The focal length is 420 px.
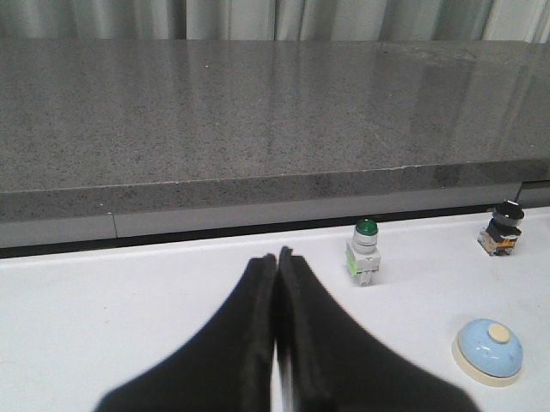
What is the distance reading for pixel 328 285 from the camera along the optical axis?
0.504 m

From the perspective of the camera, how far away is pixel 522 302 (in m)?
0.497

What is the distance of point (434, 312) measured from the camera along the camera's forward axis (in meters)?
0.479

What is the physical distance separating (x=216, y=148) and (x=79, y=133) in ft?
0.630

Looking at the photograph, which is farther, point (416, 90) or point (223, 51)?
point (223, 51)

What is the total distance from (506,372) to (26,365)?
44.7 cm

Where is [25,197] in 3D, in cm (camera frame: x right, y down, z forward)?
(-27.6, 1.2, 46.8)

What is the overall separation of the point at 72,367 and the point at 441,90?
29.33 inches

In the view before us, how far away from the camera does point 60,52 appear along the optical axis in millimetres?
889

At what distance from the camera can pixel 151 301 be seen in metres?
0.467

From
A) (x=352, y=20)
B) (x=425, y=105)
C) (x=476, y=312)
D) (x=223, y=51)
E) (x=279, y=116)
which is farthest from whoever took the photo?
(x=352, y=20)

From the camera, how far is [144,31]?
1.025 m

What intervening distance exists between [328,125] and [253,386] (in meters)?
0.608

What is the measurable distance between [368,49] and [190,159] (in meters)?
0.673

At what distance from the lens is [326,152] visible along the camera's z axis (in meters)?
0.579

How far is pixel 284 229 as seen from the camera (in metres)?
0.593

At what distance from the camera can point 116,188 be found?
1.591ft

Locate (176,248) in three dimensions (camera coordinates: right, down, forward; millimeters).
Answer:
(-127, 79, 541)

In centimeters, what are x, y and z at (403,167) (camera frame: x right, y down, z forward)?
(16.8, -2.5, 55.4)

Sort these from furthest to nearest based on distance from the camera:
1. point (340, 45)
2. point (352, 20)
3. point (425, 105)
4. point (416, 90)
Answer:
1. point (352, 20)
2. point (340, 45)
3. point (416, 90)
4. point (425, 105)

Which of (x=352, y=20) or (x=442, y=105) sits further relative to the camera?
(x=352, y=20)

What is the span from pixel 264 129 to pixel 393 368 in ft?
1.901

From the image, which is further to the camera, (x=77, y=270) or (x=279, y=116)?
(x=279, y=116)
